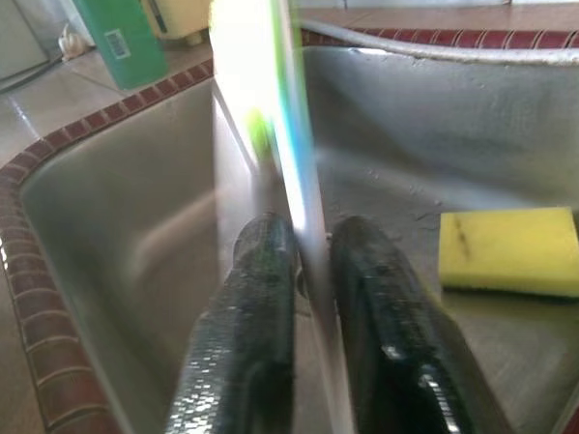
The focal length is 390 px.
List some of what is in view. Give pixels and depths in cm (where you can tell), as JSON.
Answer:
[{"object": "yellow sponge", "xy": [510, 250], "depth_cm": 29.1}, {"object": "blurred toothbrushes", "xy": [257, 40]}]

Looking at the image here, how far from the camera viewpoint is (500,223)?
1.018ft

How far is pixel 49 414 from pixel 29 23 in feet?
2.51

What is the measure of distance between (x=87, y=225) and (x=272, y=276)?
0.36 meters

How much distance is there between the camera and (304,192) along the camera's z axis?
0.09 metres

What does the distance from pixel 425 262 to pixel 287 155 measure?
28.4 cm

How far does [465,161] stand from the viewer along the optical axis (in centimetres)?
34.5

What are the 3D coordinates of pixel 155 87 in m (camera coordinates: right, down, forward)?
(-0.139, -0.134, 0.398)

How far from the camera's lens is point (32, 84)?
56.8cm

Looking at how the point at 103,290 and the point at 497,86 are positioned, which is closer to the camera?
the point at 497,86

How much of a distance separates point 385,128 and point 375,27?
0.10 meters

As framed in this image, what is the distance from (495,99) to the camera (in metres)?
0.29

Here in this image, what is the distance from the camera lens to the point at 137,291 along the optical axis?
0.40 metres

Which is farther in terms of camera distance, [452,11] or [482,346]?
[452,11]

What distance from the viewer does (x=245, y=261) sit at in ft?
0.25

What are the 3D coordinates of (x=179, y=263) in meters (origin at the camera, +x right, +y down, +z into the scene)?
(-0.117, 0.049, 0.413)

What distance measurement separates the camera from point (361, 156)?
437 millimetres

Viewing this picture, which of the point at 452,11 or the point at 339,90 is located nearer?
the point at 452,11
